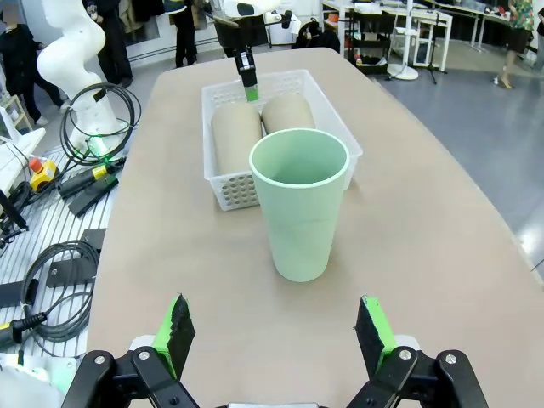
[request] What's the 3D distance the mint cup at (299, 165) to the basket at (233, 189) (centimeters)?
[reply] approx 12.9 cm
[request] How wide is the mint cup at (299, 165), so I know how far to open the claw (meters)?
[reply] roughly 0.074 m
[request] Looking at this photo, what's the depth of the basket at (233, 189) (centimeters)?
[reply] I'd estimate 40.7 cm.
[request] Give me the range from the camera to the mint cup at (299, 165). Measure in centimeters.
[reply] 30.6 cm or so.
